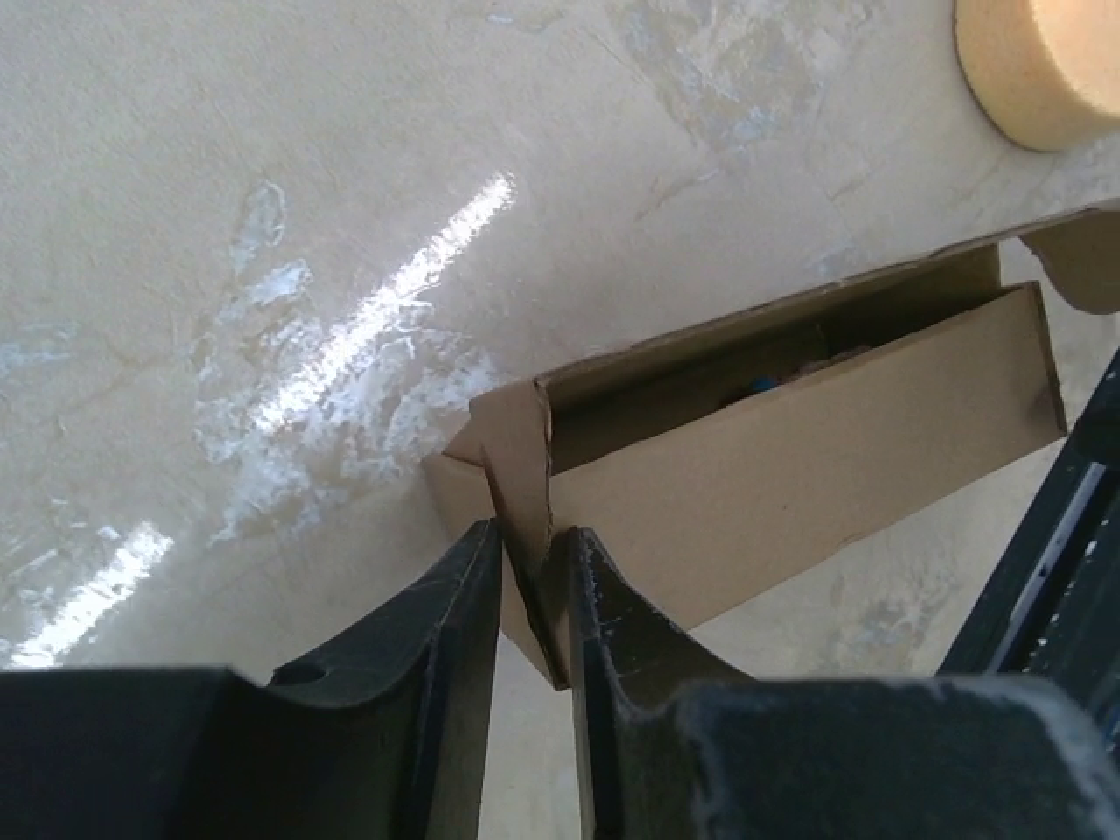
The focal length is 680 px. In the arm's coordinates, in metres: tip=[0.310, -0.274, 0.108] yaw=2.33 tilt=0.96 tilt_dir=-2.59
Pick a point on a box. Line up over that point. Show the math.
Box: at (823, 447)
Where the gripper would land: (533, 538)
Offset right in the image ≈ 0.077 m
Offset up in the image ≈ 0.022 m
Image right, in the arm's axes = (cos(yaw), sin(yaw)) = (cos(2.33), sin(2.33)) = (-0.688, 0.725)
Image up, in the arm's axes = (-sin(yaw), cos(yaw)) = (-0.725, -0.688)
Move = offset right * image right + offset up * image up = 0.077 * (-0.688, 0.725) + 0.022 * (-0.725, -0.688) = (-0.069, 0.041) m
Target = tip + move = (0.310, -0.274) + (-0.069, 0.041) = (0.241, -0.233) m
Distance to move = sqrt((-0.069)^2 + 0.041^2) = 0.080 m
Lined up to begin with (within 0.02 m)? 0.080 >= 0.02, so no
